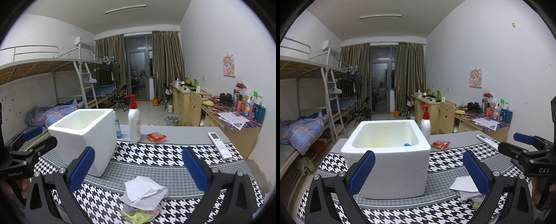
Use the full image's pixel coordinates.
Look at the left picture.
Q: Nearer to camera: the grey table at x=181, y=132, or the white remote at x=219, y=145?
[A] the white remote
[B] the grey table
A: A
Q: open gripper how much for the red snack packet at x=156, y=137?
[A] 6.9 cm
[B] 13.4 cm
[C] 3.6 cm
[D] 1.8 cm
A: A
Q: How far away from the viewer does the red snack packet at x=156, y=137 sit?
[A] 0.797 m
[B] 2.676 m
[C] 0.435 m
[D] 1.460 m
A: C
